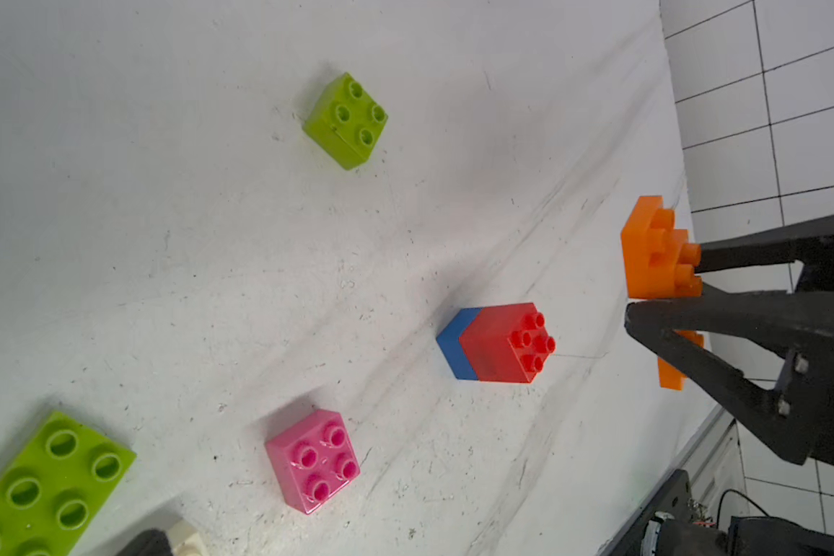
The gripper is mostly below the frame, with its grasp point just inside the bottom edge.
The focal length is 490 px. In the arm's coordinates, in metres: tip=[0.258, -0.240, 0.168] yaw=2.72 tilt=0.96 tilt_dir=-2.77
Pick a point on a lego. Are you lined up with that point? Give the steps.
Lego: pixel (314, 459)
Where the gripper would land if lowered straight down: (171, 454)
Error right in the picture: about 0.053 m
Error up in the picture: about -0.006 m
Picture right, in the arm's axes = (cos(yaw), sin(yaw)) = (cos(2.72), sin(2.72)) = (-0.912, 0.409)
Picture up, in the arm's axes = (-sin(yaw), cos(yaw)) = (-0.409, -0.912)
Move = error right * picture right + error up * picture up = 0.053 * (-0.912, 0.409) + (-0.006) * (-0.409, -0.912) = (-0.046, 0.027) m
New position = tip + move = (0.258, -0.240) + (-0.046, 0.027) = (0.212, -0.213) m
Distance to move = sqrt((-0.046)^2 + 0.027^2) = 0.053 m
Lined up (within 0.02 m)? 0.053 >= 0.02, so no
